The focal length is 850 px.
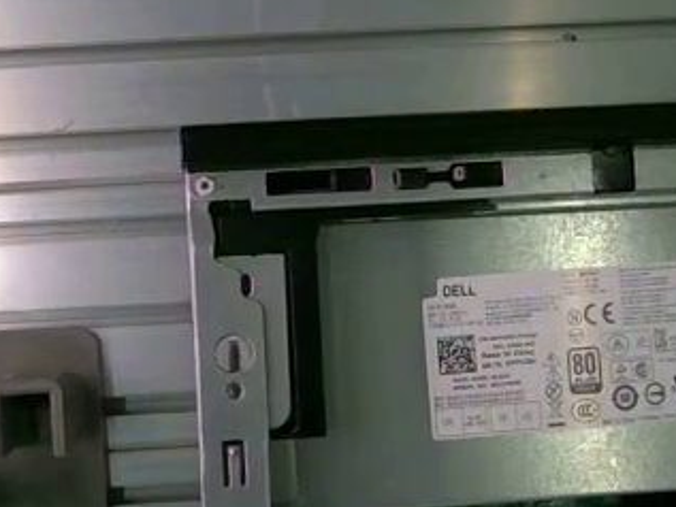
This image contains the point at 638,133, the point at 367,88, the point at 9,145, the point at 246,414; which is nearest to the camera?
the point at 246,414

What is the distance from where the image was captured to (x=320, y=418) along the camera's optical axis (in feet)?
0.686

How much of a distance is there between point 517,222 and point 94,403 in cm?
21.4

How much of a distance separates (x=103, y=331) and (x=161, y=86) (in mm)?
114

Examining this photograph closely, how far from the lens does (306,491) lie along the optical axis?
0.719ft

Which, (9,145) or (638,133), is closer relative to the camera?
(638,133)

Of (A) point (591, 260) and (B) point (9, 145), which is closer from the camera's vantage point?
(A) point (591, 260)

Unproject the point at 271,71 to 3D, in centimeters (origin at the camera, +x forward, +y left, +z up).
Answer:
(38.5, 3.1, 8.3)

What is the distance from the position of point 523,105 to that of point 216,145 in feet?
0.750

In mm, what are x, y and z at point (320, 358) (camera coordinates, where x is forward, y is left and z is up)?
(210, 5, -26)

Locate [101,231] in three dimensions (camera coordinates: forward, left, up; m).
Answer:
(0.369, 0.106, 0.010)

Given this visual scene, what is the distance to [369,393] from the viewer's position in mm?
223

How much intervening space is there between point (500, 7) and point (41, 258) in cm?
24.0

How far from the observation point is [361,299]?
0.223m

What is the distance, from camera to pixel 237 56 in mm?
382

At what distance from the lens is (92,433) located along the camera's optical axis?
0.359 metres

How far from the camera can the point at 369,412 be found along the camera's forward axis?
222 millimetres

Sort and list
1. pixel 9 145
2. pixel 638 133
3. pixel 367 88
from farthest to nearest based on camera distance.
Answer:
pixel 367 88
pixel 9 145
pixel 638 133

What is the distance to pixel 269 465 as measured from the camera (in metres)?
0.217

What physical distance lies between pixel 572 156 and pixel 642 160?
19 millimetres

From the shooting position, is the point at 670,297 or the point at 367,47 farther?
the point at 367,47

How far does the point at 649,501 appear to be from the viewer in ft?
1.236

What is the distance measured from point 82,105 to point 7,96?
34 millimetres
